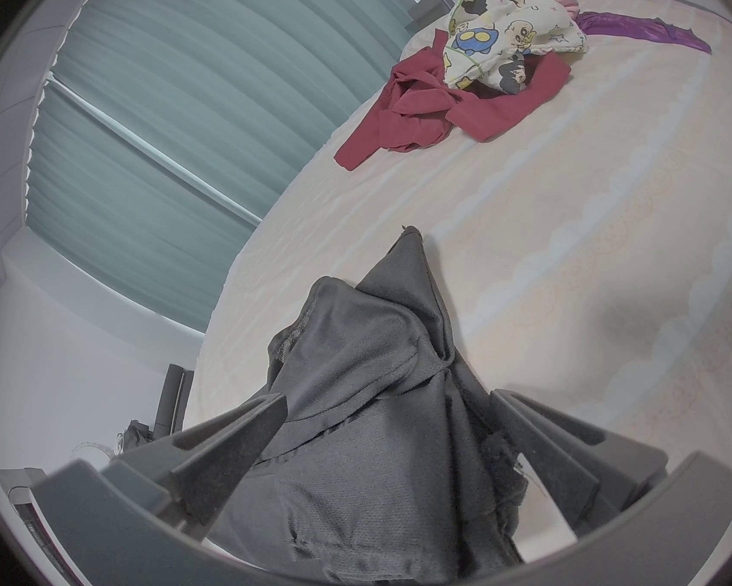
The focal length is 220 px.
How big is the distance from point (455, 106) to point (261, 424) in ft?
0.908

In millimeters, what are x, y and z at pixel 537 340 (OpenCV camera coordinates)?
(84, 24, 91)

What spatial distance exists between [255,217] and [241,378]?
1.457 meters

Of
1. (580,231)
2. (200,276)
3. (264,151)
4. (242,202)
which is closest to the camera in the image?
(580,231)

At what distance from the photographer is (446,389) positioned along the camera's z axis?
0.343 ft

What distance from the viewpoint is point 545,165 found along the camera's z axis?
0.385 feet

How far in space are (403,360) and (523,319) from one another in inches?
2.80

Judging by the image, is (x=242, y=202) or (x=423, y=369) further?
(x=242, y=202)

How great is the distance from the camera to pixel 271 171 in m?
1.306

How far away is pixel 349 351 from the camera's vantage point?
152 millimetres

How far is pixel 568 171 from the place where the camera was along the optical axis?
0.336ft

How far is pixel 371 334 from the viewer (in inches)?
5.75

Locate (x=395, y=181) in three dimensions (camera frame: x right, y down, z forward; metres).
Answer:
(0.036, -0.139, 0.257)

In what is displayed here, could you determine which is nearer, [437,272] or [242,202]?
[437,272]

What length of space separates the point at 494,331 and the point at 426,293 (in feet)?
0.154

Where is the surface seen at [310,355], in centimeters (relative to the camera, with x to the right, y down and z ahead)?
(-4.9, 5.5, 19.2)

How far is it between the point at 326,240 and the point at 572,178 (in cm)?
29.7

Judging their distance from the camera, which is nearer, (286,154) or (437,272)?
(437,272)

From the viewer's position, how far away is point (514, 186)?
5.20 inches

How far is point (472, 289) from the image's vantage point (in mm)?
130

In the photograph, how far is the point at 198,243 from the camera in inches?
59.94

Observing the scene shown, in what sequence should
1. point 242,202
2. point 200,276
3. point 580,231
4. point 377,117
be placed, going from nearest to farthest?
point 580,231, point 377,117, point 242,202, point 200,276

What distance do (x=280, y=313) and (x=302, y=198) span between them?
1.379ft
